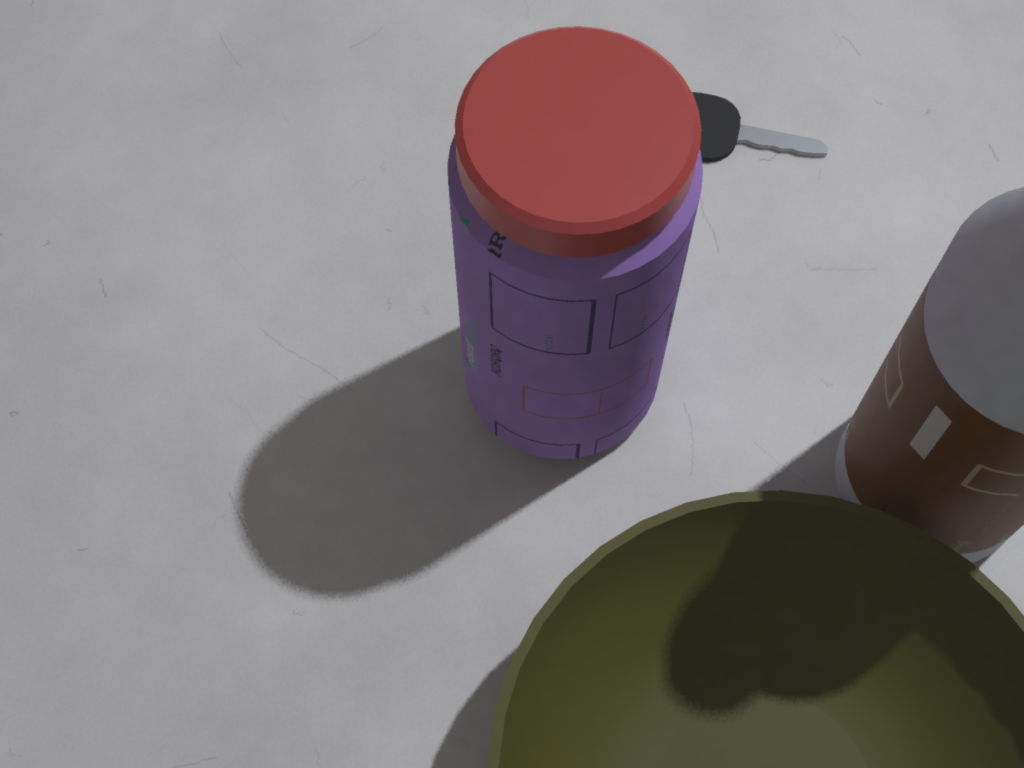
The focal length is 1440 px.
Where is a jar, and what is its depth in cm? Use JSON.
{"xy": [570, 233], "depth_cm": 32.8}
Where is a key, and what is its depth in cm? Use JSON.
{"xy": [732, 132], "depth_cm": 50.6}
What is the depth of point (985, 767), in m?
0.403
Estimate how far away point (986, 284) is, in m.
0.328
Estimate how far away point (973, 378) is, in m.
0.340
